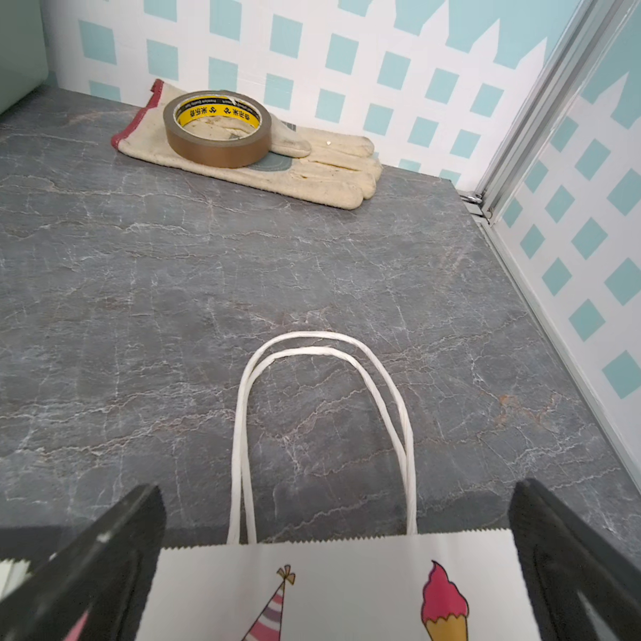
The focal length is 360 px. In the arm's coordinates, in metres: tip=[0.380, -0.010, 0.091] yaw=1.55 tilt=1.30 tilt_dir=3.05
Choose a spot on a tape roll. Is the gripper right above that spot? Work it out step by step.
Tape roll: pixel (240, 152)
Going straight down, the gripper lands at: (293, 581)
Error right in the picture ≈ -0.080 m
Error up in the picture ≈ 0.296 m
Picture right, in the arm's axes = (cos(yaw), sin(yaw)) = (cos(1.55), sin(1.55)) = (0.021, 1.000)
Picture up, in the arm's axes = (-sin(yaw), cos(yaw)) = (-1.000, 0.021)
Move = error right × picture right + error up × picture up = -0.080 × (0.021, 1.000) + 0.296 × (-1.000, 0.021) = (-0.298, -0.074) m
New position = tip + move = (0.380, -0.010) + (-0.298, -0.074) = (0.082, -0.084) m
Distance to move = √((-0.298)² + (-0.074)²) = 0.307 m
Lined up (within 0.02 m)? 0.307 ≥ 0.02, so no
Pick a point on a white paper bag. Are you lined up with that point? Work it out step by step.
White paper bag: pixel (414, 586)
Going straight down, the gripper lands at: (293, 581)
Error right in the picture ≈ 0.050 m
Error up in the picture ≈ 0.001 m
Picture right, in the arm's axes = (cos(yaw), sin(yaw)) = (cos(1.55), sin(1.55)) = (0.021, 1.000)
Picture up, in the arm's axes = (-sin(yaw), cos(yaw)) = (-1.000, 0.021)
Move = error right × picture right + error up × picture up = 0.050 × (0.021, 1.000) + 0.001 × (-1.000, 0.021) = (0.000, 0.050) m
New position = tip + move = (0.380, -0.010) + (0.000, 0.050) = (0.380, 0.040) m
Distance to move = √(0.000² + 0.050²) = 0.050 m
Lined up (within 0.02 m)? 0.050 ≥ 0.02, so no
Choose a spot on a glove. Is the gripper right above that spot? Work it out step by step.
Glove: pixel (318, 165)
Going straight down, the gripper lands at: (293, 581)
Error right in the picture ≈ -0.006 m, ignoring height (the point only appears right of the landing spot because of the viewpoint)
Error up in the picture ≈ 0.343 m
Picture right, in the arm's axes = (cos(yaw), sin(yaw)) = (cos(1.55), sin(1.55)) = (0.021, 1.000)
Picture up, in the arm's axes = (-sin(yaw), cos(yaw)) = (-1.000, 0.021)
Move = error right × picture right + error up × picture up = -0.006 × (0.021, 1.000) + 0.343 × (-1.000, 0.021) = (-0.343, 0.001) m
New position = tip + move = (0.380, -0.010) + (-0.343, 0.001) = (0.037, -0.009) m
Distance to move = √((-0.343)² + 0.001²) = 0.343 m
Lined up (within 0.02 m)? 0.343 ≥ 0.02, so no
